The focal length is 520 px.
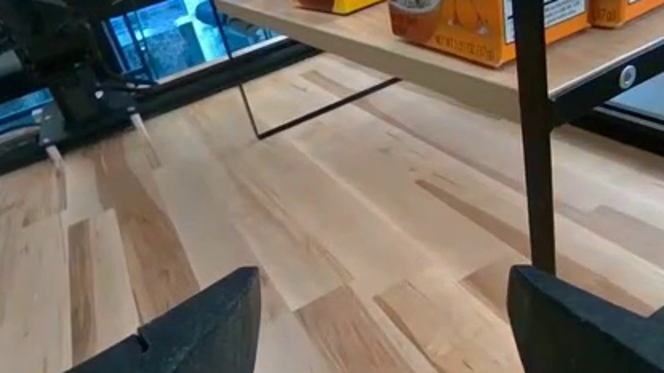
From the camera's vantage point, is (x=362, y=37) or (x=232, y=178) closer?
(x=362, y=37)

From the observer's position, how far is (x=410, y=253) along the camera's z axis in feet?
1.105

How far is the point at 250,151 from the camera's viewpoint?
1.743 ft

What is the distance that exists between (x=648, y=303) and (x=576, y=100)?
6.22 inches

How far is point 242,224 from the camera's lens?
41.7 cm

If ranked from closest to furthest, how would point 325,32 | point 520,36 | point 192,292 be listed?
point 520,36 < point 325,32 < point 192,292

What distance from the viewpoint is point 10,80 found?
94.6 centimetres

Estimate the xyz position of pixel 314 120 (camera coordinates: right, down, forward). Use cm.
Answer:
(-1.9, -7.1, 56.3)

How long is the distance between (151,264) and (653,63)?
1.148ft

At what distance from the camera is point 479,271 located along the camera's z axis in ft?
1.009

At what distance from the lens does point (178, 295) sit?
14.03 inches

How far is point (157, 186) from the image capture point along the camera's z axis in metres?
0.512

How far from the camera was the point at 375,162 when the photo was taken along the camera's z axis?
451mm

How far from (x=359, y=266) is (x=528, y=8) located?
0.223 meters

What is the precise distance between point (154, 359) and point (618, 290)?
0.272 m

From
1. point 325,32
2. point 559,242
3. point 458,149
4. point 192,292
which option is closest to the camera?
point 325,32

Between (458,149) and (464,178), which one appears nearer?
(464,178)

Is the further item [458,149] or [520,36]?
[458,149]

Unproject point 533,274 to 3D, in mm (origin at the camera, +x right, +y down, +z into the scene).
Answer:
(39, 17, 99)

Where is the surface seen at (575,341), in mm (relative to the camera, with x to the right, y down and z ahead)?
(38, 24, 79)

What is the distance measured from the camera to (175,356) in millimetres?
68

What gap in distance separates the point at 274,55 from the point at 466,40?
620mm

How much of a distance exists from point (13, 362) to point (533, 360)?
355 millimetres
